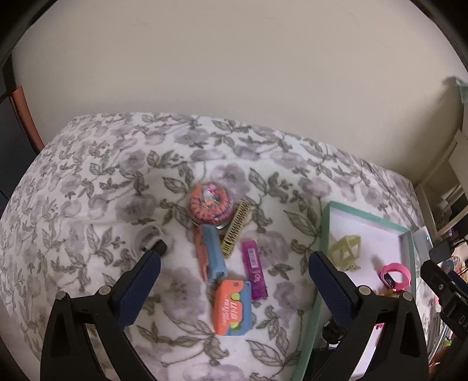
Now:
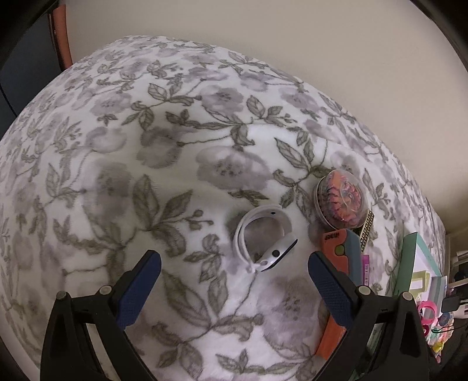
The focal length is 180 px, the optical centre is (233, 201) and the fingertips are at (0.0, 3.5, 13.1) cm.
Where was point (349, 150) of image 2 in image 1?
[231, 160]
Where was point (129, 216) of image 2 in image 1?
[86, 248]
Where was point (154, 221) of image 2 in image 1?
[97, 248]
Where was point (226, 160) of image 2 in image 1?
[130, 204]
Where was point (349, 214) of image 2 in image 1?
[213, 213]
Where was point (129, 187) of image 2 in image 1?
[84, 232]
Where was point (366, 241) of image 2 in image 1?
[242, 229]
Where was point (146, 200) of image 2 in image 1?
[93, 238]
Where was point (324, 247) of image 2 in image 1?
[195, 242]
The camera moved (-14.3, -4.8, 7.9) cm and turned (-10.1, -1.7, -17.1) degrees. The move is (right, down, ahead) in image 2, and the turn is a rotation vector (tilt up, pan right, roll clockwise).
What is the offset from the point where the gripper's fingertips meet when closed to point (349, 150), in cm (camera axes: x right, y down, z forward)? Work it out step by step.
Match in image 1: (231, 160)
Lens distortion: too large to triangulate
Estimated depth: about 22.9 cm
Right of the camera: about 18.1 cm
Down from the camera: about -7.9 cm
Offset = (right, down, depth) - fingertips = (18.1, -7.9, 22.9) - (0.0, 3.5, 13.1) = (18.1, -11.4, 9.8) cm
Is that point where the fingertips would close? no
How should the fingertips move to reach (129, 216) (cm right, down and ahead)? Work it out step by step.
Match in image 1: (86, 248)
Lens distortion: significant, but it mostly cancels in the depth
Without the rotation = (86, 248) rotated by (10.1, 1.7, 17.1) degrees = (93, 172)
Parallax in y = 172 - 216 = -44 px
Pixels from centre = 172 - 201 = -29 px
Depth = (focal length * move down - pixels from centre * move ahead) / parallax = (180 * (-4.8) - (-29) * 7.9) / (-44) = (-864 - (-229.1)) / (-44) = -634.9 / (-44) = 14.4 cm
Right of the camera: about -9.4 cm
Down from the camera: about 1.4 cm
Offset = (right, down, depth) - fingertips = (-9.4, 1.4, 14.4) - (0.0, 3.5, 13.1) = (-9.4, -2.1, 1.3) cm
Is that point where the fingertips would close? no
